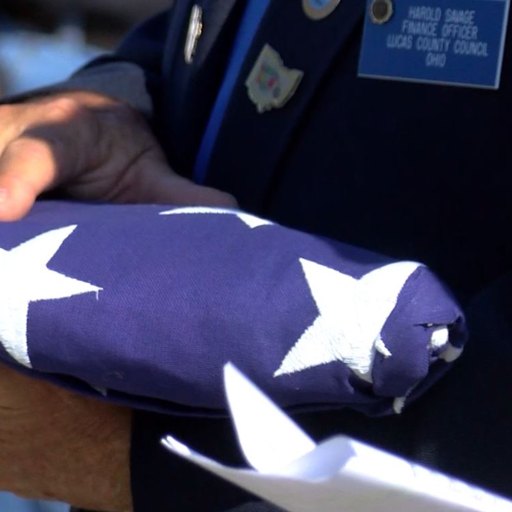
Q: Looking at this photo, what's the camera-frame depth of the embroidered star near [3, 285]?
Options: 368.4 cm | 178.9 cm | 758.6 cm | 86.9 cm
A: 86.9 cm
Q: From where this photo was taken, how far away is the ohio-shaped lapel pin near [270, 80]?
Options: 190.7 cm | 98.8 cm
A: 98.8 cm
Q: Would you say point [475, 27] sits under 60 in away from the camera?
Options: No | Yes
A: Yes
